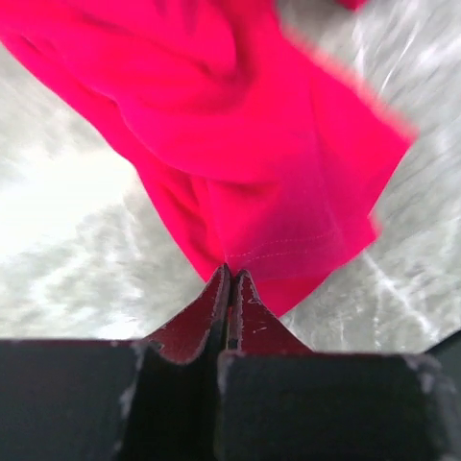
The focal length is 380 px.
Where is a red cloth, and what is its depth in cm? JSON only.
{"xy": [265, 156], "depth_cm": 19.9}
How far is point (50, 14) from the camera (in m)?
0.183
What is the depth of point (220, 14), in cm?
19.6
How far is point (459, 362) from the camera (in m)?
0.261
